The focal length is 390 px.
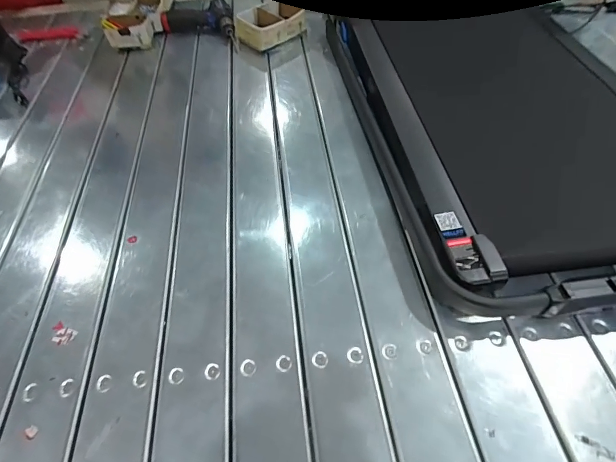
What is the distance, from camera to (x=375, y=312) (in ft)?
1.938

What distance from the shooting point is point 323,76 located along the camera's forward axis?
3.320 ft

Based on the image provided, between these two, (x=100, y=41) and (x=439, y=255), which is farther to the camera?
(x=100, y=41)

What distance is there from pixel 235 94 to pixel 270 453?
804 mm

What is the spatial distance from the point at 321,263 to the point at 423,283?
0.164m

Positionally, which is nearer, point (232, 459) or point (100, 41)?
point (232, 459)

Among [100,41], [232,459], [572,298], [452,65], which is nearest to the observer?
[232,459]

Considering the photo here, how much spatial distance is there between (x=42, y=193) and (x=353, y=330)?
2.288ft

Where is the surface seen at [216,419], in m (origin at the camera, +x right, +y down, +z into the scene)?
(-0.120, 0.245, 0.508)

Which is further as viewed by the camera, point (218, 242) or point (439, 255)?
point (218, 242)

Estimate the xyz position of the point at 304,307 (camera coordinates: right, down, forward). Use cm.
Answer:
(-0.6, 11.6, 60.0)

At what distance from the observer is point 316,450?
48.2 centimetres

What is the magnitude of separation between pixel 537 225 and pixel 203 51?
3.214ft

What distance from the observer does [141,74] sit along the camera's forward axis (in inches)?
45.59

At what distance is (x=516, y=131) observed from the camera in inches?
30.29

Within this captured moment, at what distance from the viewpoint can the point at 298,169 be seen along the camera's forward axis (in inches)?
31.32

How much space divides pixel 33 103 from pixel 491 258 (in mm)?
1154

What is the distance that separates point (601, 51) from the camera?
1.061 meters

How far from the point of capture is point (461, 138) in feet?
2.609

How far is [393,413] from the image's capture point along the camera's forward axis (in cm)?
50.8

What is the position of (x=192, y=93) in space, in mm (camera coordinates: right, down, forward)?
(-300, -358, 988)

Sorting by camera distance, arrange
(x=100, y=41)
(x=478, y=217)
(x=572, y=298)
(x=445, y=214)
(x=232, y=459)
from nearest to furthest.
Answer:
1. (x=232, y=459)
2. (x=572, y=298)
3. (x=445, y=214)
4. (x=478, y=217)
5. (x=100, y=41)

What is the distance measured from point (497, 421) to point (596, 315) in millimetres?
229
